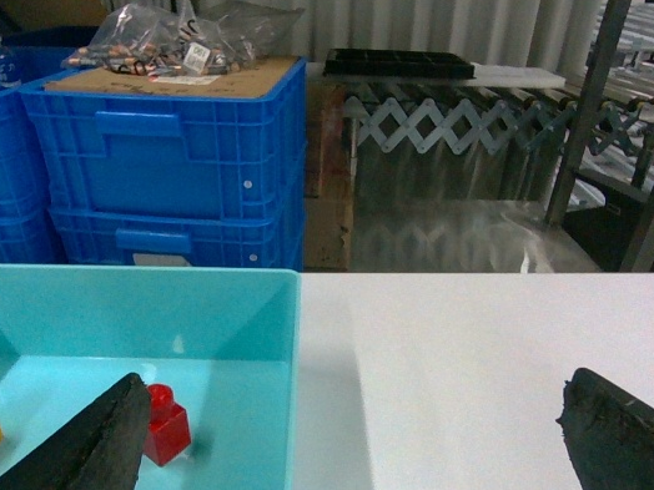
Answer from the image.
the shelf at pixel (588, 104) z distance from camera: 128cm
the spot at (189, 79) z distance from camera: 78cm
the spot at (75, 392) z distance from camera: 43cm
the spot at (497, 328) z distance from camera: 56cm
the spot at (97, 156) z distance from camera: 64cm
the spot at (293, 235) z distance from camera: 90cm
